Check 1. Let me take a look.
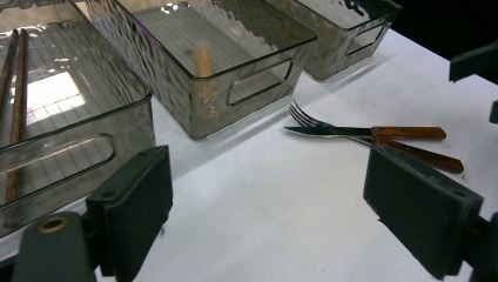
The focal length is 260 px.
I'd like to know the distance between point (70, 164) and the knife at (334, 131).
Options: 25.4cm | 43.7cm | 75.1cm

25.4cm

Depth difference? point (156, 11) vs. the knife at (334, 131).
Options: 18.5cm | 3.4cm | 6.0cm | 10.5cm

10.5cm

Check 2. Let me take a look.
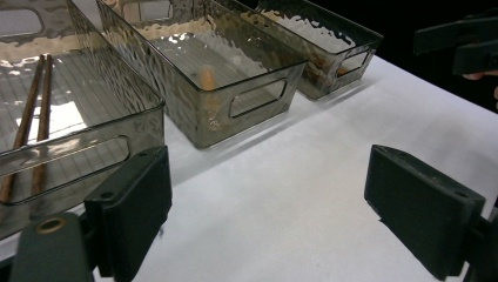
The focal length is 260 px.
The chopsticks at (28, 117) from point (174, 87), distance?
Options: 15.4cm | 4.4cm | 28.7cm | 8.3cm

15.4cm

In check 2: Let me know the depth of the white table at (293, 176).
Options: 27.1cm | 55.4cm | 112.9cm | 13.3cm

27.1cm

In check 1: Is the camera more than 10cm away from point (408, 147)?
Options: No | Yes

Yes

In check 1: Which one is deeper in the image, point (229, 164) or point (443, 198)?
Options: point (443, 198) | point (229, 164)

point (229, 164)

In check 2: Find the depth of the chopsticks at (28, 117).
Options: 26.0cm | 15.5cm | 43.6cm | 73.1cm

26.0cm

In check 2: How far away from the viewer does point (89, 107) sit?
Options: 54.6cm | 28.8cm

28.8cm

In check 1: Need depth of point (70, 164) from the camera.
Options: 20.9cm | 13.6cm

20.9cm

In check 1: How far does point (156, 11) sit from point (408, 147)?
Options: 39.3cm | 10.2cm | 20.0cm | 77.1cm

39.3cm

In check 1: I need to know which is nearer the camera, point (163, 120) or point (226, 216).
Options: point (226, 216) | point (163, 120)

point (226, 216)

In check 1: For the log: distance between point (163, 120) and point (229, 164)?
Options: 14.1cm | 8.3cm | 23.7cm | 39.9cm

8.3cm

